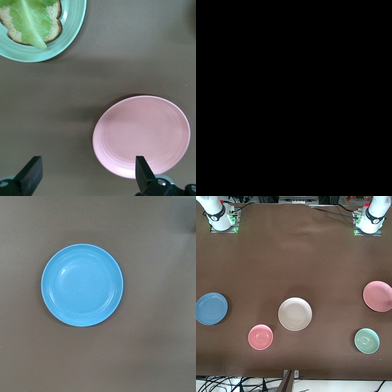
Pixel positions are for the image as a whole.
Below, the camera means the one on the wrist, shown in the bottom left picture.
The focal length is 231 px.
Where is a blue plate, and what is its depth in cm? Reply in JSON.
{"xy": [81, 285], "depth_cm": 57.6}
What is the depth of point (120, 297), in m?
0.56
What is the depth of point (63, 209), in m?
0.55
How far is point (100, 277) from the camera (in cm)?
57.0
